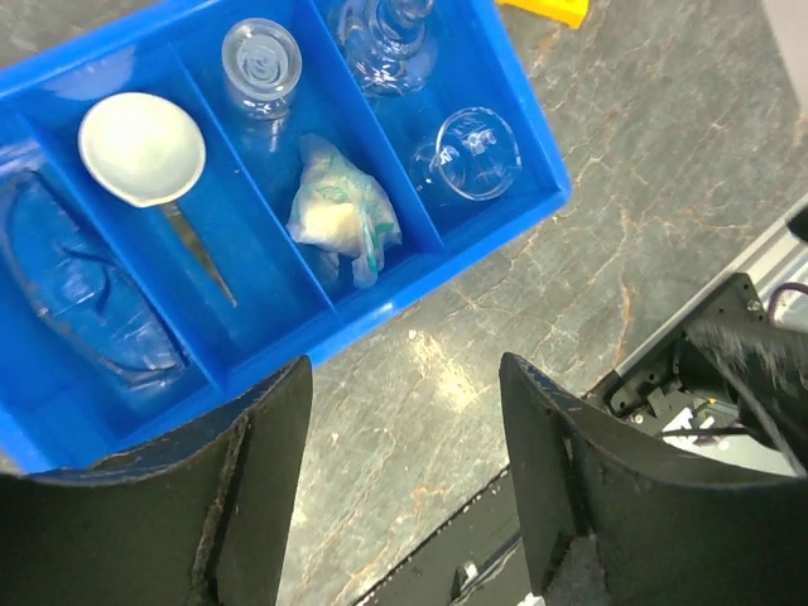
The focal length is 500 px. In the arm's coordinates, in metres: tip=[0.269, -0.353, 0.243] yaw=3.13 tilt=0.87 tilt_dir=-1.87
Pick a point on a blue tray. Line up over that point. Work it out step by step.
Blue tray: at (66, 415)
Spot straight below the gripper: (323, 319)
Error right in the image ≈ -0.147 m
Error up in the image ≈ -0.051 m
Image right, in the arm's axes = (cos(yaw), sin(yaw)) = (cos(3.13), sin(3.13)) = (-1.000, 0.012)
Image up, in the arm's axes = (-sin(yaw), cos(yaw)) = (-0.012, -1.000)
Move = error right × image right + error up × image up = -0.147 × (-1.000, 0.012) + (-0.051) × (-0.012, -1.000) = (0.148, 0.049) m
Target = tip + move = (0.269, -0.353) + (0.148, 0.049) = (0.417, -0.304) m
Length of the move = √(0.148² + 0.049²) = 0.156 m
Lined up before the move (within 0.02 m)? 0.156 ≥ 0.02, so no
